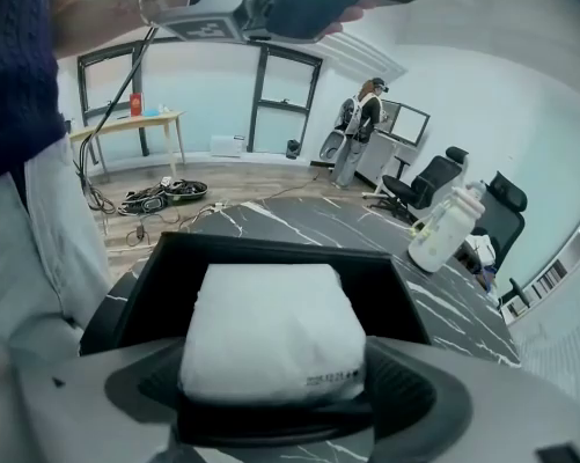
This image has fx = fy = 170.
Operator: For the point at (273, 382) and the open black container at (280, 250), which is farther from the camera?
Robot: the open black container at (280, 250)
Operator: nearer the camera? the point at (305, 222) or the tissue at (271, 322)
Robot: It looks like the tissue at (271, 322) is nearer.
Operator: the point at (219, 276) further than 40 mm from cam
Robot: Yes.
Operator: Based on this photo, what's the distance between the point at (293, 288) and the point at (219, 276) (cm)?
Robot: Around 4.6 cm.
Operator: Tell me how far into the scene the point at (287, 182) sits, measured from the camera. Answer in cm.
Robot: Around 236.6 cm.
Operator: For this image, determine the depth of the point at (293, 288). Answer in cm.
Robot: 9.8 cm.
